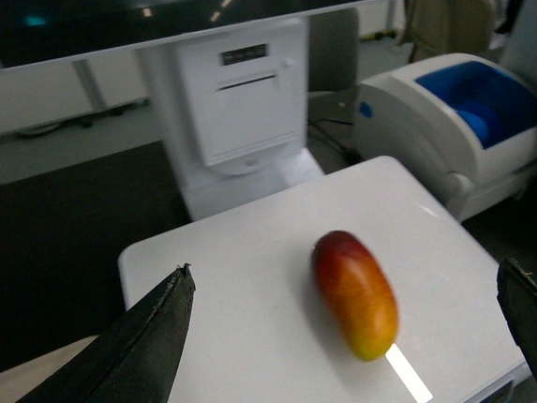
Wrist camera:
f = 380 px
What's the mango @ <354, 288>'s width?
Roughly 5.4 cm
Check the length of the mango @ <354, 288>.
Roughly 11.2 cm
